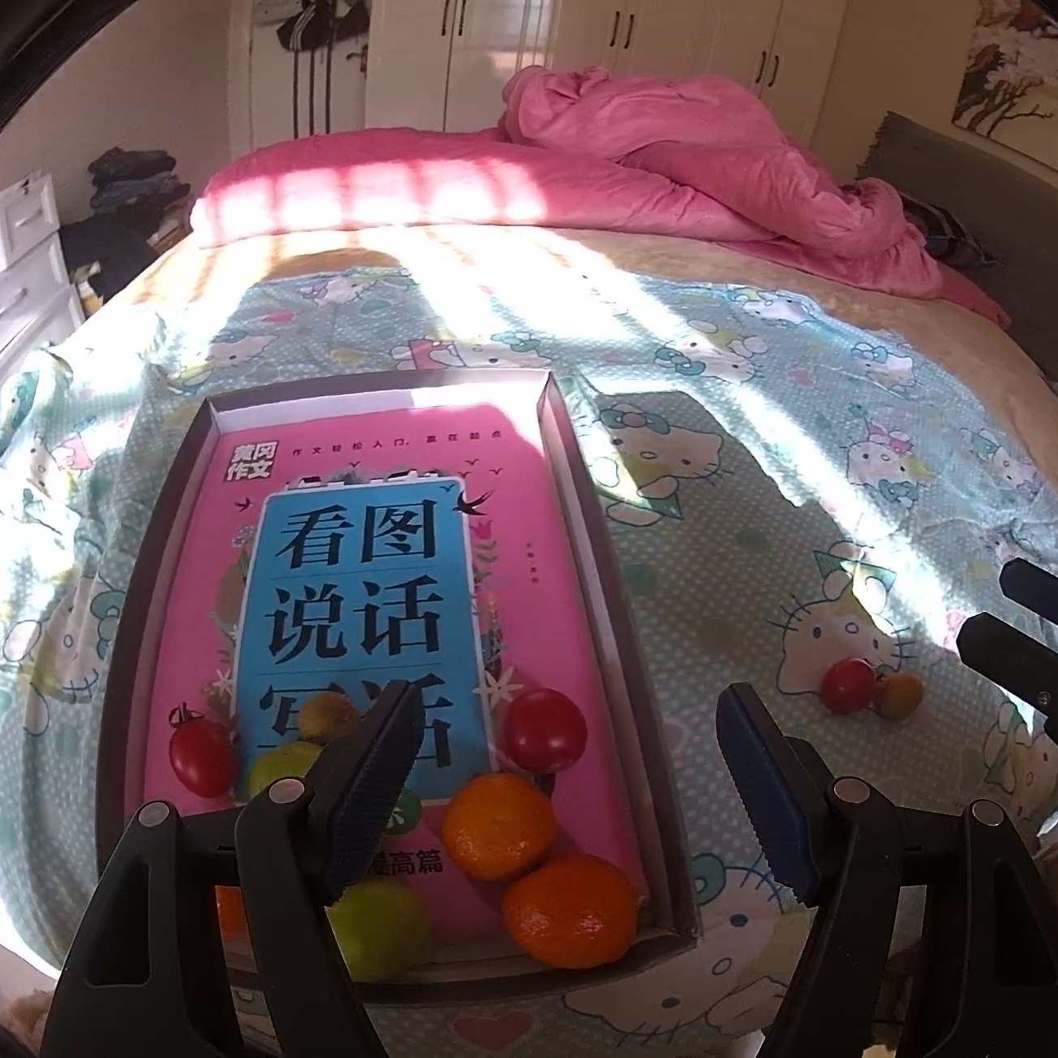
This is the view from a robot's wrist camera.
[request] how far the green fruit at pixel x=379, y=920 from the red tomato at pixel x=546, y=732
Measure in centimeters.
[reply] around 8.7 centimeters
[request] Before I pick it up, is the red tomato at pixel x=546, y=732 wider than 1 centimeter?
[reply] yes
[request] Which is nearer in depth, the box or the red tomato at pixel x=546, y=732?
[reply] the red tomato
